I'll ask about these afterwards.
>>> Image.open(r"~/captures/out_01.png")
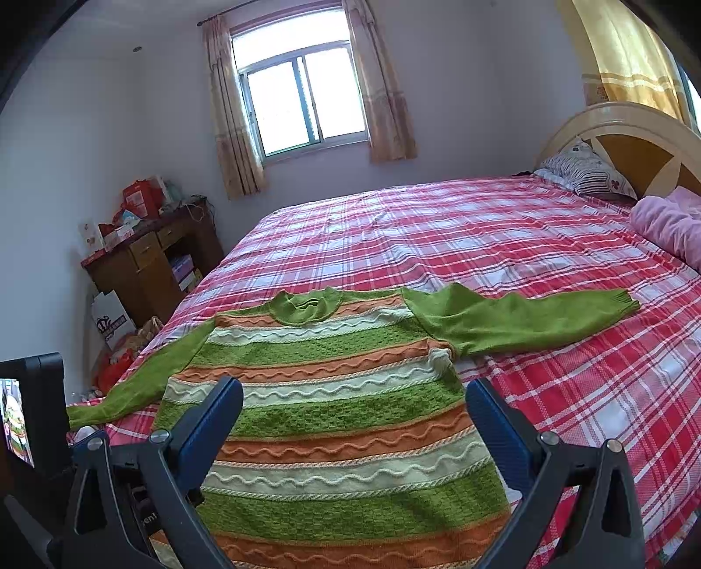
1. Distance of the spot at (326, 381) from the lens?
0.324m.
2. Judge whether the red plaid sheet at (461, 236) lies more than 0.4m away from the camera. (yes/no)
Yes.
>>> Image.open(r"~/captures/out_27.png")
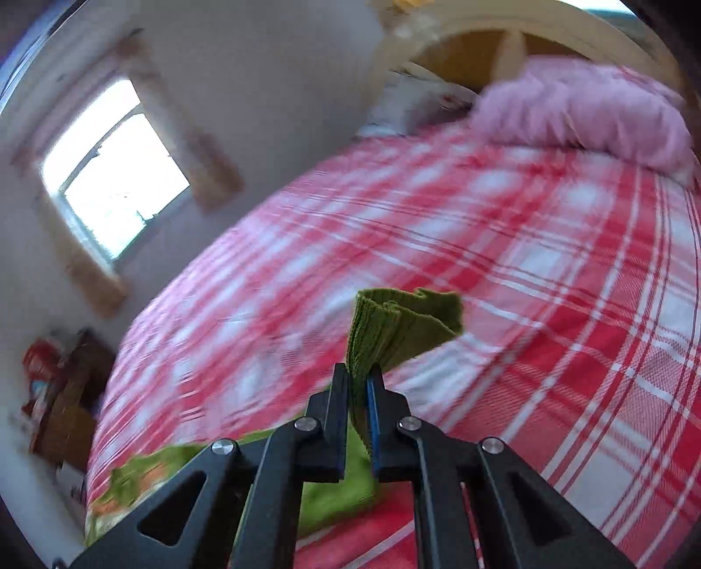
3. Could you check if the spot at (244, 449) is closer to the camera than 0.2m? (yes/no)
Yes.
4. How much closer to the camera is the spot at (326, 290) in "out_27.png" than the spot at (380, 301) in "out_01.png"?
0.062m.
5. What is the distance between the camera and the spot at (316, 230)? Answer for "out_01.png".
0.909m.
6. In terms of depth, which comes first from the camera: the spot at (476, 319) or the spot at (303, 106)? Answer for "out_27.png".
The spot at (476, 319).
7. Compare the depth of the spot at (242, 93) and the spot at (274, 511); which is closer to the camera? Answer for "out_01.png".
The spot at (274, 511).
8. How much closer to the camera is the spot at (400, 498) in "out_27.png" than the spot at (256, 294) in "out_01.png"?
0.407m.
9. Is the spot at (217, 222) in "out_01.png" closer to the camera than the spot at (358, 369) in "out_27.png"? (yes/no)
No.
